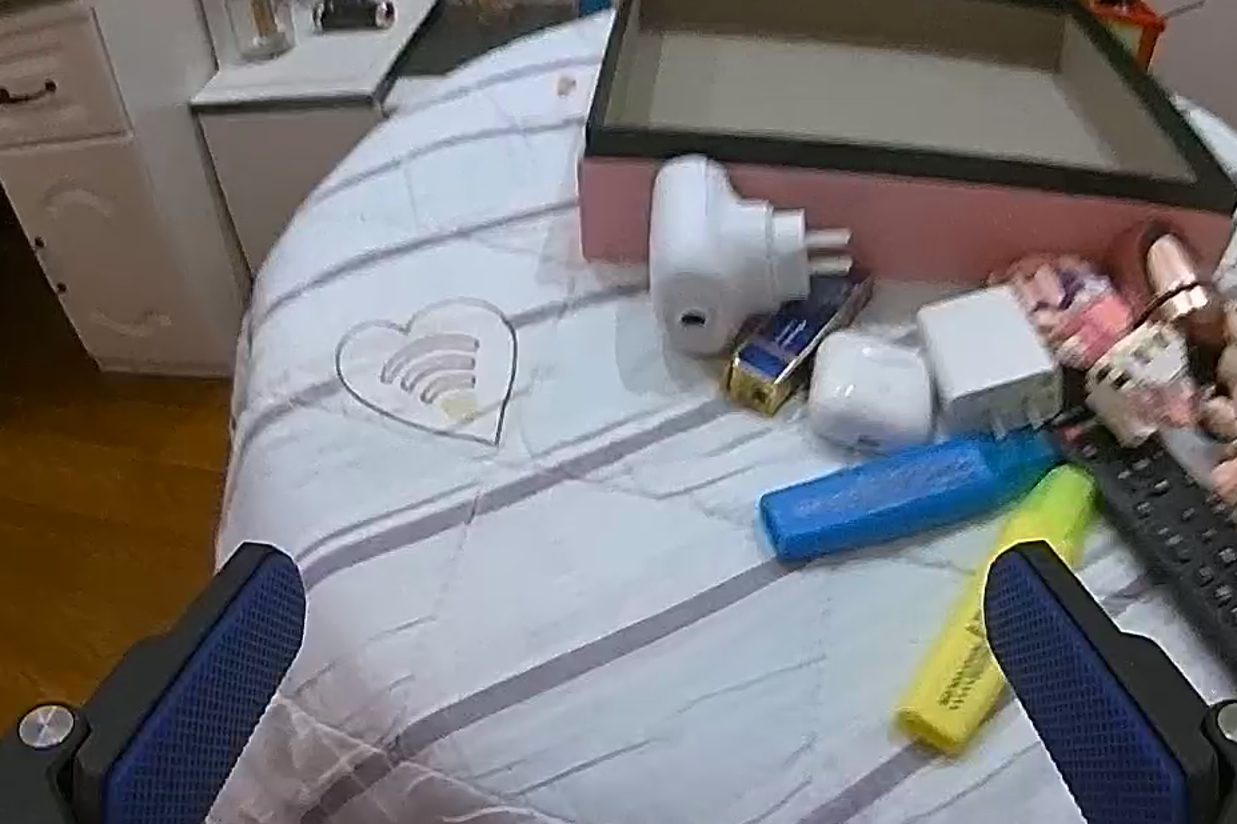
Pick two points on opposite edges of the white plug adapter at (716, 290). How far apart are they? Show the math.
Physical size ≈ 5.8 cm
Endpoints: (684, 351), (764, 201)
Apparent size = √((764 − 684)² + (351 − 201)²) = 170 px
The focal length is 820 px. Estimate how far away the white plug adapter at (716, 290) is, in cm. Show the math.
Depth = focal length × physical size ÷ apparent size = 820 × 5.8 ÷ 170 = 28.0 cm
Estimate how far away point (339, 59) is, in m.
1.09
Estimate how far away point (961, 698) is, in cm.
18.2
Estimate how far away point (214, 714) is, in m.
0.08
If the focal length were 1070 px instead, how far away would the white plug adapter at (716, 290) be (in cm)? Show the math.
Depth = focal length × physical size ÷ apparent size = 1070 × 5.8 ÷ 170 = 36.5 cm
